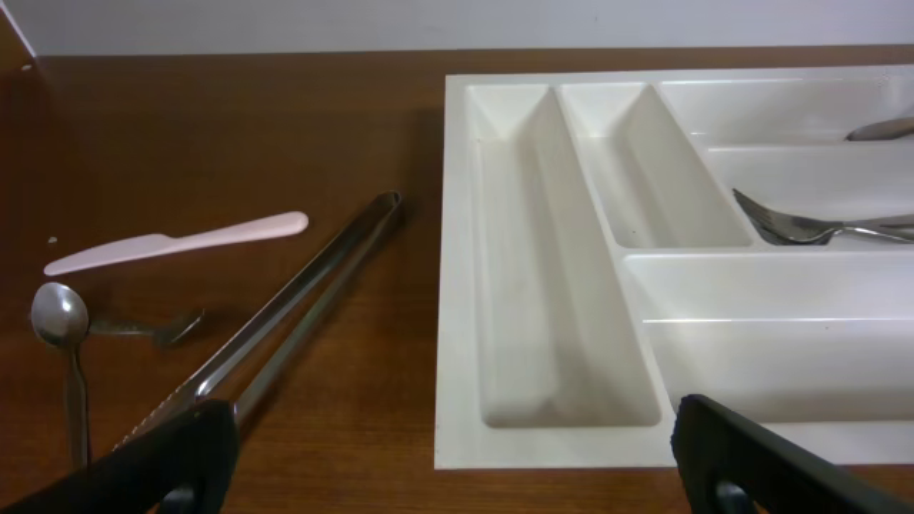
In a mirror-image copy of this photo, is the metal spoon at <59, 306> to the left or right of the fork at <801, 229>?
right
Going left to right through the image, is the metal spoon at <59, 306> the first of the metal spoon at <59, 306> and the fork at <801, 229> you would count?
yes
